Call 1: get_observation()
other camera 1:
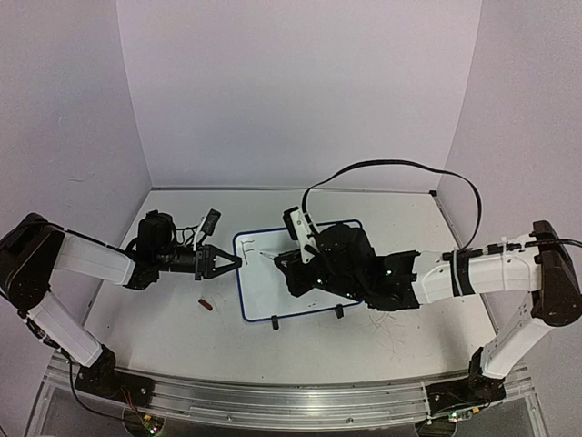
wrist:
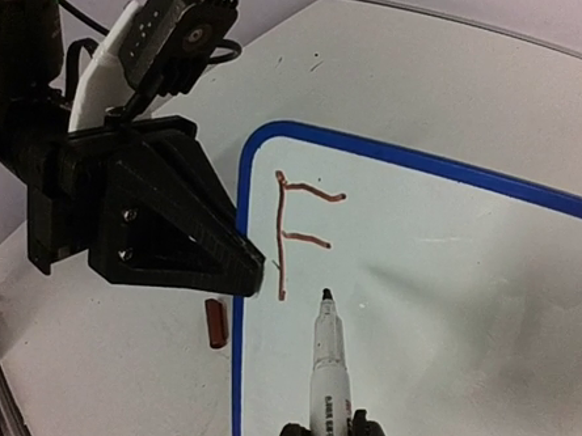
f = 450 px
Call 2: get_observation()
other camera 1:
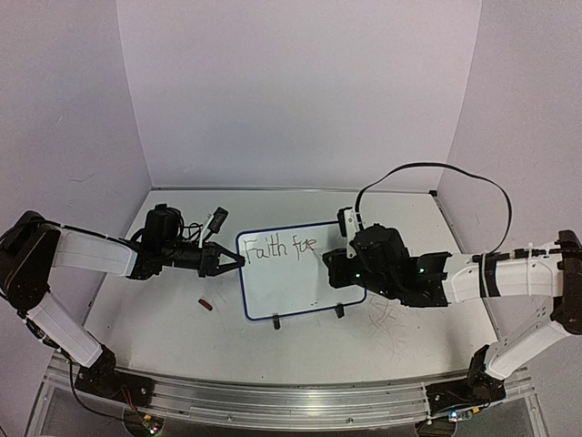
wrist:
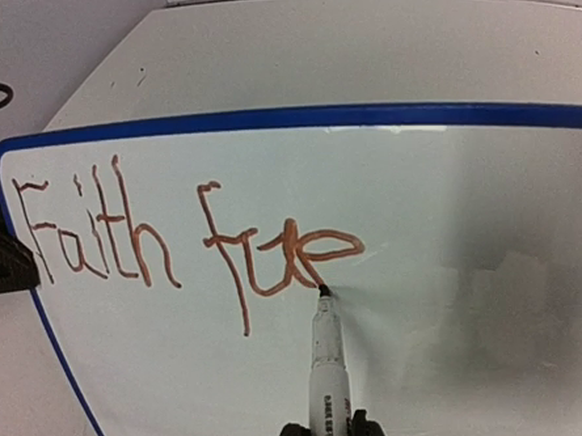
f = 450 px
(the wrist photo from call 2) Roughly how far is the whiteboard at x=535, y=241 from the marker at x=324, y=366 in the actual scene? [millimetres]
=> 64 mm
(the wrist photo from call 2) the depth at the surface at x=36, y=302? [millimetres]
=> 215 mm
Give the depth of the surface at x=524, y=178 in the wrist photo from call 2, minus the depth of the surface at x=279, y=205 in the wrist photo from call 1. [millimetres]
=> -75 mm
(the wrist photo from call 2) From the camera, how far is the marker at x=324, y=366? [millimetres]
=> 108 mm
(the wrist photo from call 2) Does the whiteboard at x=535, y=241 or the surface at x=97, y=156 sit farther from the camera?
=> the surface at x=97, y=156
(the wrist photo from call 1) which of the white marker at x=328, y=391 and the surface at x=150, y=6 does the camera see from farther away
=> the surface at x=150, y=6
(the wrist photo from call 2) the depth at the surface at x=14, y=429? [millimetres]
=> 330 mm
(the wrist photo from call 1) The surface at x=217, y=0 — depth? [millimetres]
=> 167 mm
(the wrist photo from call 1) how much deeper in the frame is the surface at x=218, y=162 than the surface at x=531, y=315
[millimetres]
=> 359 mm
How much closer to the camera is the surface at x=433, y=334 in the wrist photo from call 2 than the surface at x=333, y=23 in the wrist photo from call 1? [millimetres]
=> 509 mm
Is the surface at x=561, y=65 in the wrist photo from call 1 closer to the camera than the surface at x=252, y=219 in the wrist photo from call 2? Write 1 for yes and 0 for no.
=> 0
